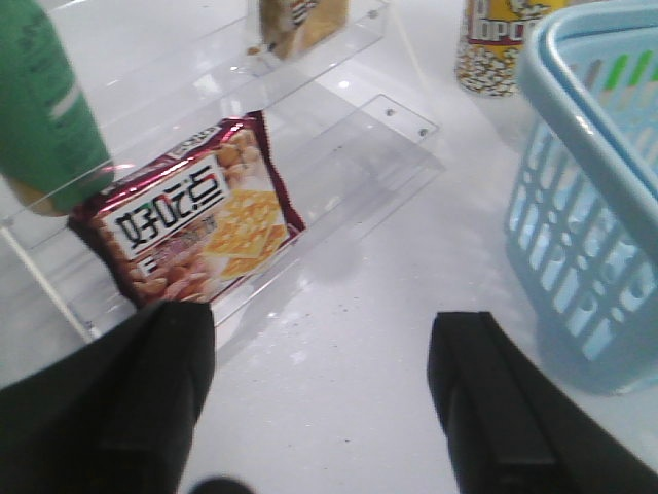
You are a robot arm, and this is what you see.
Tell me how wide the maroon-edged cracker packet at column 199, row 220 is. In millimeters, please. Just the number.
137
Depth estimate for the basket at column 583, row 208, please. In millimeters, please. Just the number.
314
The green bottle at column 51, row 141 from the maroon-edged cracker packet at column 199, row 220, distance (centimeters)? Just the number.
10.1
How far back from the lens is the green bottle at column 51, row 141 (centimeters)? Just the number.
29.8
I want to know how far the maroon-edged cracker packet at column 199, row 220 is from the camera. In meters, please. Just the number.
0.350
